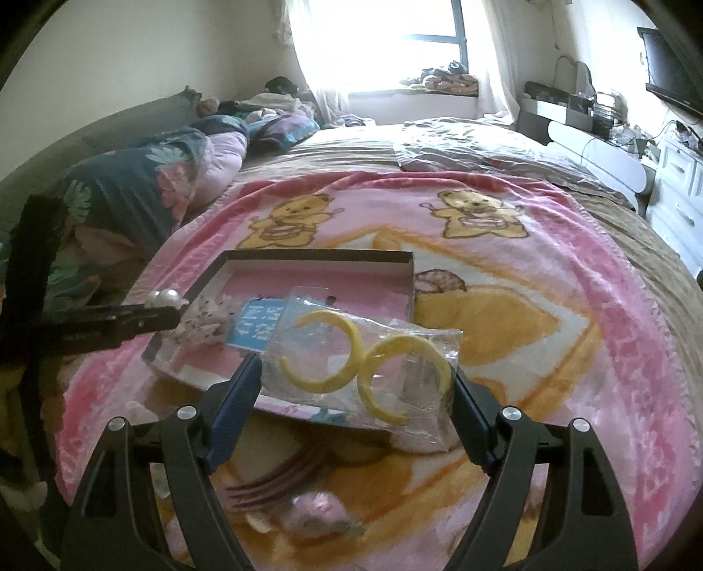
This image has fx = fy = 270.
Q1. Please estimate how far the surface at (x=240, y=460) lies from the surface at (x=491, y=218). Report lengths in cm.
A1. 53.2 cm.

Q2. Report the depth difference of the surface at (x=193, y=320) with respect to the surface at (x=240, y=460). Report lengths in cm.
A2. 11.1 cm.

Q3. how far is the surface at (x=209, y=340) from the surface at (x=189, y=351) in real life
Report lengths in cm.
A3. 4.4 cm.

Q4. what is distance of the surface at (x=534, y=334) to the camera
Report lengths in cm.
A4. 25.1 cm.

Q5. Say how far the surface at (x=193, y=320) is from the surface at (x=234, y=84). Report lengths in cm.
A5. 291.5 cm.

Q6. Please report the distance between the lens and the surface at (x=189, y=351). Report lengths in cm.
A6. 30.3 cm.

Q7. Which one is closer to the lens, the surface at (x=209, y=340) or the surface at (x=234, y=84), in this image?
A7. The surface at (x=209, y=340).

Q8. How much distance separates the camera from the surface at (x=491, y=218)? Report lengths in cm.
A8. 44.6 cm.

